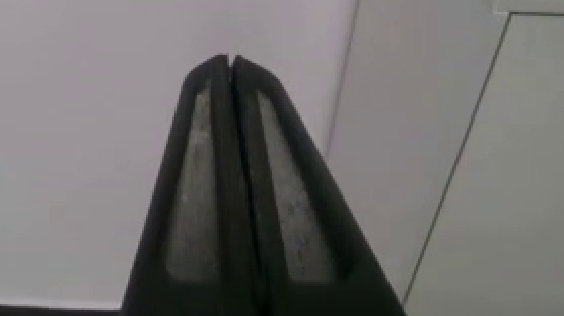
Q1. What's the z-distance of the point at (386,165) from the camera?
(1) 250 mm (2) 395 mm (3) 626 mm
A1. 3

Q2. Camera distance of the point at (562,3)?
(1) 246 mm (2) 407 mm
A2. 2

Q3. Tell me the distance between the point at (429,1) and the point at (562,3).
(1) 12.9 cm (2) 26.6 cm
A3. 1

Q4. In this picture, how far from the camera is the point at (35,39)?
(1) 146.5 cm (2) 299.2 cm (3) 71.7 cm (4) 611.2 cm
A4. 3

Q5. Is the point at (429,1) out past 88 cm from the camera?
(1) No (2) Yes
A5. 1

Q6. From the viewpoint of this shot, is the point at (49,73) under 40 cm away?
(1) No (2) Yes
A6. 1

